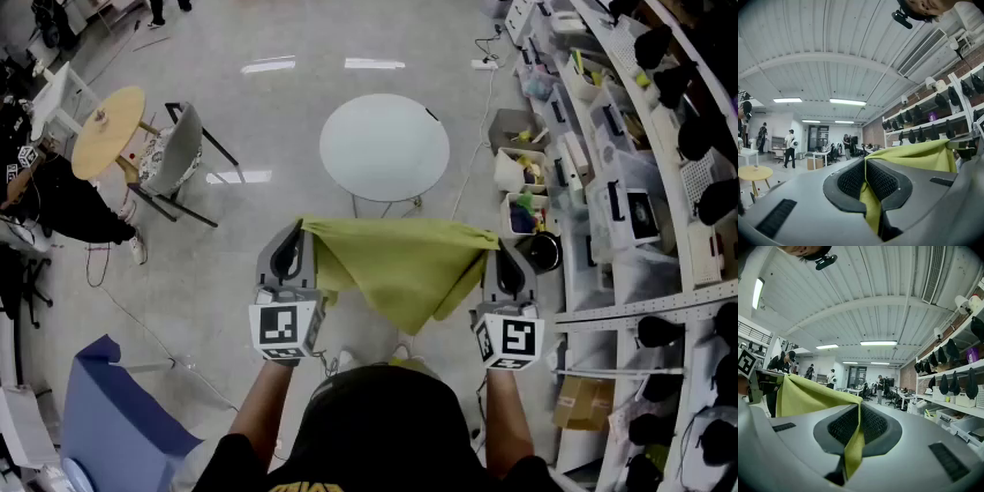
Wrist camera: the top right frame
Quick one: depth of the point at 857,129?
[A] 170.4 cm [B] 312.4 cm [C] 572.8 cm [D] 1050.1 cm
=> [C] 572.8 cm
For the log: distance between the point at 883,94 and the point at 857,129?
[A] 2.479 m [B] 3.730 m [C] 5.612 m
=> [B] 3.730 m
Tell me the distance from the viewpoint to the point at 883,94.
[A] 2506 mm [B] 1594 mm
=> [A] 2506 mm
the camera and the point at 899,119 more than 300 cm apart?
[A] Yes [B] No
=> [B] No
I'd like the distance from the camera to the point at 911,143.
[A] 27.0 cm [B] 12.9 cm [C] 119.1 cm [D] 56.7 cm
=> [C] 119.1 cm
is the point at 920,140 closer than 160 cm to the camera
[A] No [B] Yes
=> [B] Yes
